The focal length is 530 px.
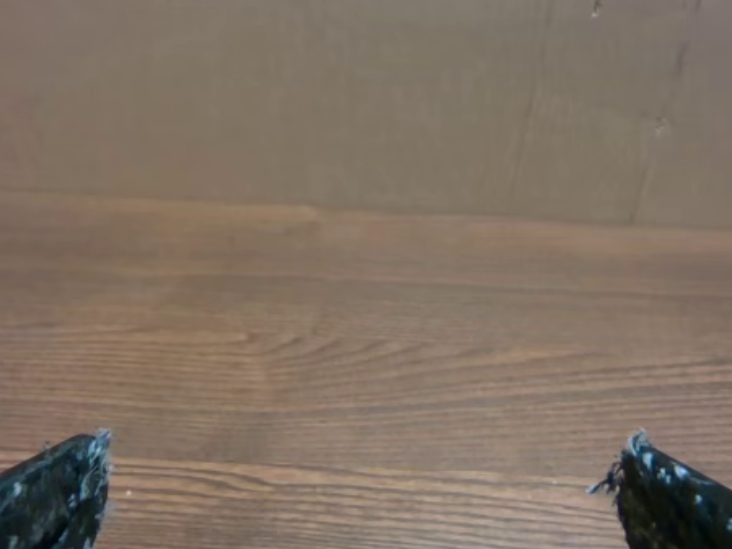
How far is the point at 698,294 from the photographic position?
1.594 feet

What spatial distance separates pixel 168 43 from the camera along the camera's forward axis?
1.799ft

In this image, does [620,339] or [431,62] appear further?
[431,62]

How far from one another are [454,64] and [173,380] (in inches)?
16.24

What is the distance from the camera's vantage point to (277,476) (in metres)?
0.292

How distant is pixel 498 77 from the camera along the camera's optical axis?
55.4 cm

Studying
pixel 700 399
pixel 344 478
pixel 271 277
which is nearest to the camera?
pixel 344 478

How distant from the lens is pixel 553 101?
56.4cm

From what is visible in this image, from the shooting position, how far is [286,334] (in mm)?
405

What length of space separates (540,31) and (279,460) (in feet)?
1.564

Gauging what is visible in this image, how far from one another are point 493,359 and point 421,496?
0.136m

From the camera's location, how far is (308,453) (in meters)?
0.307

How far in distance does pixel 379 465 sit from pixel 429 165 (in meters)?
0.384

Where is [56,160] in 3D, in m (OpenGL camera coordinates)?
(-0.357, 0.131, -0.611)

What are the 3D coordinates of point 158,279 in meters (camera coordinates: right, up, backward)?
(-0.182, -0.004, -0.466)

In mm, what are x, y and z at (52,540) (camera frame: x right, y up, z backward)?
(-49, -41, -81)

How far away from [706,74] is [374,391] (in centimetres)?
49.1

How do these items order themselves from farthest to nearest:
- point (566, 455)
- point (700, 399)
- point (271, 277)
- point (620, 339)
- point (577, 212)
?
point (577, 212) → point (271, 277) → point (620, 339) → point (700, 399) → point (566, 455)

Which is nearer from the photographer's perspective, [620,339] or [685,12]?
[620,339]

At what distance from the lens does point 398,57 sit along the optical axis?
0.548 meters

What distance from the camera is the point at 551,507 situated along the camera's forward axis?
0.925 ft

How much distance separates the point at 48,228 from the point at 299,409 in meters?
0.374

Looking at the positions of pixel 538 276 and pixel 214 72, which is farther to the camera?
pixel 214 72
